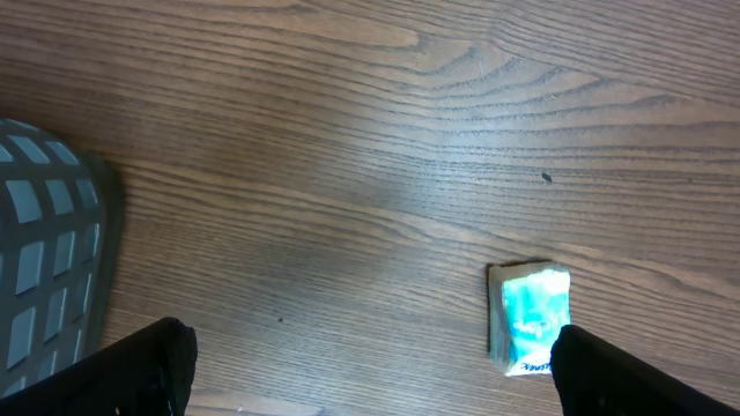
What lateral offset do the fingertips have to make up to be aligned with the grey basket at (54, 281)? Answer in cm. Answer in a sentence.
The left-right offset of the grey basket at (54, 281) with respect to the end effector is 15.8 centimetres to the left.
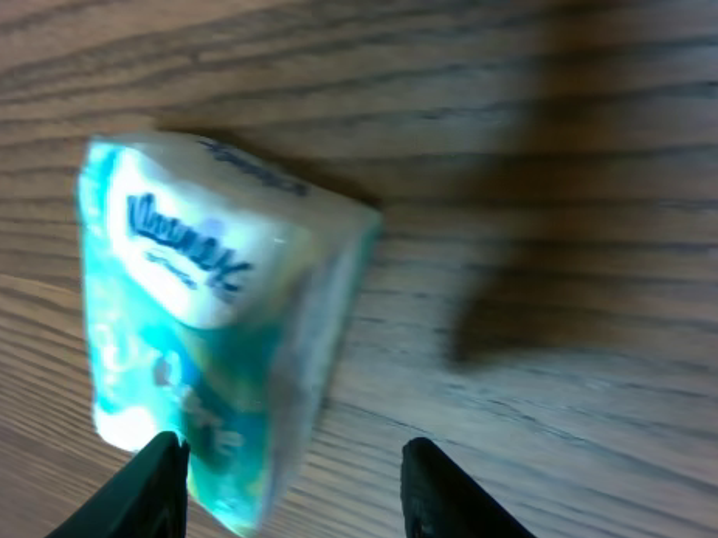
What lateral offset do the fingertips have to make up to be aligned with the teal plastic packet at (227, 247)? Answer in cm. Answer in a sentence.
The left-right offset of the teal plastic packet at (227, 247) with respect to the end effector is 1.3 centimetres to the left.
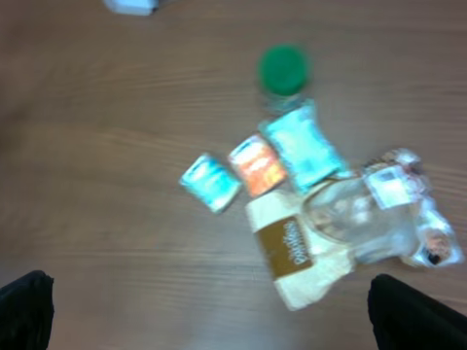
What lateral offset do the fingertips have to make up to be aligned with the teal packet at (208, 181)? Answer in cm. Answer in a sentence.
The left-right offset of the teal packet at (208, 181) with respect to the end effector is 1.6 centimetres to the left.
